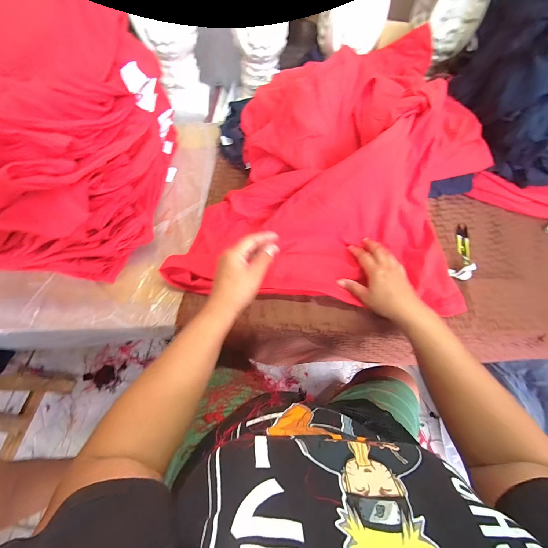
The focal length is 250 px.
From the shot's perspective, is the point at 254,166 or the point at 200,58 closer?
the point at 254,166

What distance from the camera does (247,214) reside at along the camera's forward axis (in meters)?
0.453

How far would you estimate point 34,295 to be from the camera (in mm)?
418

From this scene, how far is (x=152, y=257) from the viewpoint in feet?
1.463

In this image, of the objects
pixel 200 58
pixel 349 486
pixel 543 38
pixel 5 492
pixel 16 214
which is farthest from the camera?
pixel 200 58

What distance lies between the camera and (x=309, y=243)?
0.437 meters

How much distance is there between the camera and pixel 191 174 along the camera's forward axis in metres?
0.529

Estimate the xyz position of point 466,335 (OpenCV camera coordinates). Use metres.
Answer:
(0.321, 0.103, 0.420)

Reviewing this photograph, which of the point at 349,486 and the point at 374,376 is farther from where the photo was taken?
the point at 374,376

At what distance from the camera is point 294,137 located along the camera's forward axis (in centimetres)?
40.6

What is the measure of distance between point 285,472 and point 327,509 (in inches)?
1.39

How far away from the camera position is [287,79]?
1.532ft

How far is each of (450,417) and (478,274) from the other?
0.292 m

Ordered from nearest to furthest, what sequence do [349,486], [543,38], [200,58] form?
[349,486] → [543,38] → [200,58]

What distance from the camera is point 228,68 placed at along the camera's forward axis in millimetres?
829

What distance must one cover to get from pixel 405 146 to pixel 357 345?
0.341 metres

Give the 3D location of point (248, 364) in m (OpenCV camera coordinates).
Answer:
(-0.061, 0.213, 0.593)

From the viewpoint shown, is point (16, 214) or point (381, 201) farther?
point (381, 201)

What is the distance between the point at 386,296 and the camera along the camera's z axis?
36.7 cm

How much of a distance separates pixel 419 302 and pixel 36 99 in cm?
55.6

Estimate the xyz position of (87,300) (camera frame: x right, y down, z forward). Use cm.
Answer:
(-31.1, 4.4, 41.8)

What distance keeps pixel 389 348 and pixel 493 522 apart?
0.339 meters

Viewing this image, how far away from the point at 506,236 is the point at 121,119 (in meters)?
0.728
